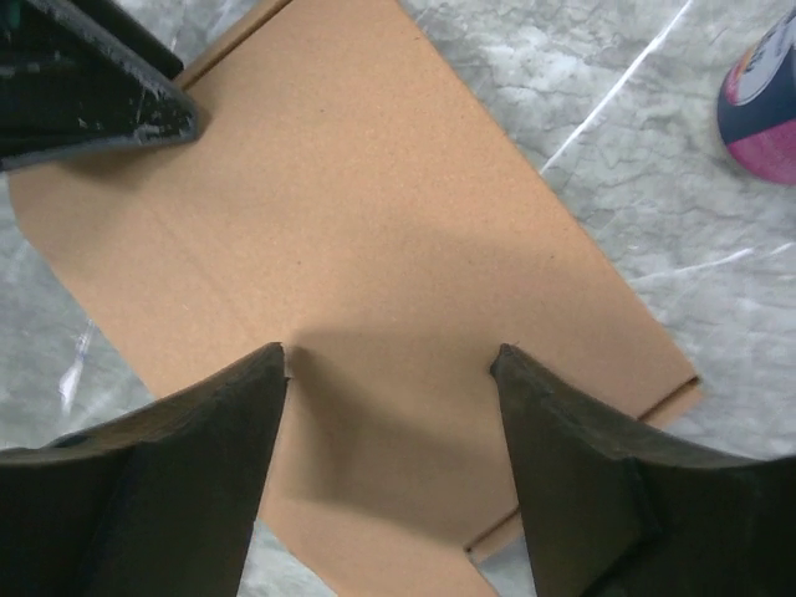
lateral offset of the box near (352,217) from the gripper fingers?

1.2 centimetres to the left.

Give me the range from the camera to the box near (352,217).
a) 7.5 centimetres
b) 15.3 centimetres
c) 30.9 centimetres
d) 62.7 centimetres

b

